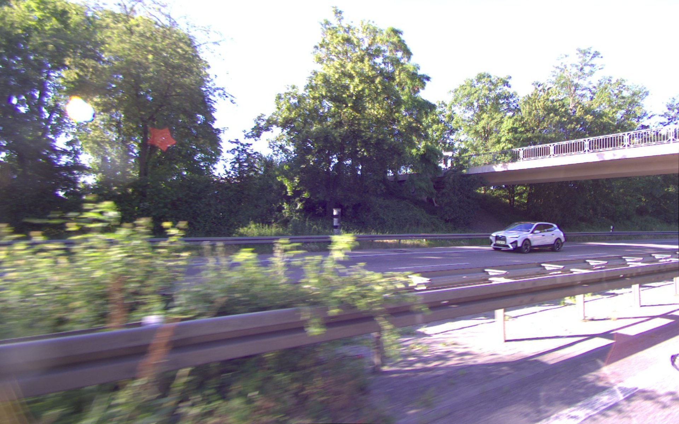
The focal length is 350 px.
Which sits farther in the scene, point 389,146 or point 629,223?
point 629,223

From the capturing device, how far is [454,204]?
94.6 feet

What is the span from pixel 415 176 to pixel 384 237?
8979 mm

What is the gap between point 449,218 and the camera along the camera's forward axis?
2878cm

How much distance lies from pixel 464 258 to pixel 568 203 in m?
28.3

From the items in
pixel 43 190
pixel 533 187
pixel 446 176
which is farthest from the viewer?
pixel 533 187

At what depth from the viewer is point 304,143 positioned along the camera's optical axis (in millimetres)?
18163

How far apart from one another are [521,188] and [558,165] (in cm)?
936

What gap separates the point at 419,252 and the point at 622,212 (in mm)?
41183

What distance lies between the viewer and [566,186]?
36.8 meters

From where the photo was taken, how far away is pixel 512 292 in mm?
4205

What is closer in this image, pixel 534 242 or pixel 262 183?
pixel 534 242

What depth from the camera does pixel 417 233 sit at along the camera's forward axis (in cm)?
2179

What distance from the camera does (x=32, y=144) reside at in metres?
14.3

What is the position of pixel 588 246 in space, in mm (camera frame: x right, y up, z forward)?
(15628, -1954, 22077)

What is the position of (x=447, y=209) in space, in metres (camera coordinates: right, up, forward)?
(8.47, 0.37, 27.99)

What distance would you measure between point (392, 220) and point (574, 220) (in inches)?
1023

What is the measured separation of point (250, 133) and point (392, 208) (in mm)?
12407

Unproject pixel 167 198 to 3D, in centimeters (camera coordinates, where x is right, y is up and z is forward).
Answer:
(-849, 78, 1696)

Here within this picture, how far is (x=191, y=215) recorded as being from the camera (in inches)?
708

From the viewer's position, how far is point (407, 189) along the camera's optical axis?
27.5 metres

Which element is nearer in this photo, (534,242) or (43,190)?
(43,190)

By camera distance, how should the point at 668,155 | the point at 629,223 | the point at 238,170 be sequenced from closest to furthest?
the point at 238,170 → the point at 668,155 → the point at 629,223
